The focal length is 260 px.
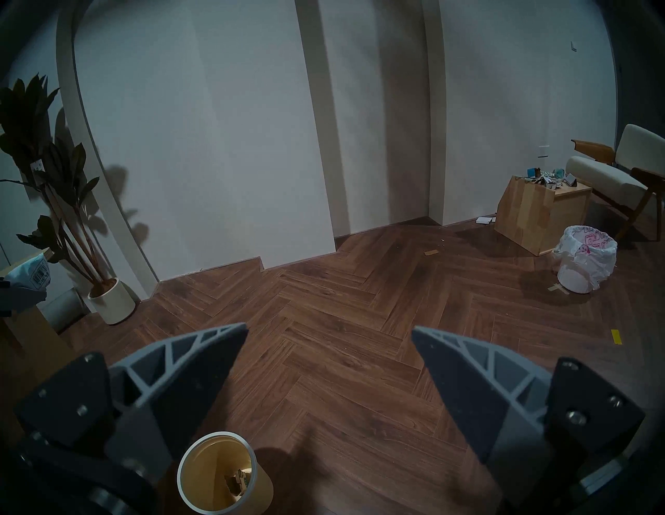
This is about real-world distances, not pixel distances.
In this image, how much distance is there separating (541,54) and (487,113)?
27.93 inches

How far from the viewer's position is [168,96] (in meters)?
1.216

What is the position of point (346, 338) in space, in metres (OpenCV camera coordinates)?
(0.073, 0.343, 1.065)

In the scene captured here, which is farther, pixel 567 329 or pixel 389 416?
pixel 567 329

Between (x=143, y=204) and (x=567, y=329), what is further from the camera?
(x=143, y=204)

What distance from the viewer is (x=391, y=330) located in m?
1.063

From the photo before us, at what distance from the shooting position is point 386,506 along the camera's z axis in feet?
1.816

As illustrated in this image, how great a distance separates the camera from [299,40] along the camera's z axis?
1.079m

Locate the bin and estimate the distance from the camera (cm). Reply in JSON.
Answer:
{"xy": [215, 438], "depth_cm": 57.8}

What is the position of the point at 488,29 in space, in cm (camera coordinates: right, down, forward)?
(95.9, -137.5, 117.6)

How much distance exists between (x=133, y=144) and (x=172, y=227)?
55.6cm

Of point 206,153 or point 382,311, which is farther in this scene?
point 206,153

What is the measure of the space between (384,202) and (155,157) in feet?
4.914

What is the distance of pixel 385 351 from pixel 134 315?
1.484 meters

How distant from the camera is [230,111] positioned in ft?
3.861

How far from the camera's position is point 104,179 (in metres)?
1.300

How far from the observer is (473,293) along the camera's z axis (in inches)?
45.76

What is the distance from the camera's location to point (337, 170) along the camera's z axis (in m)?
1.632
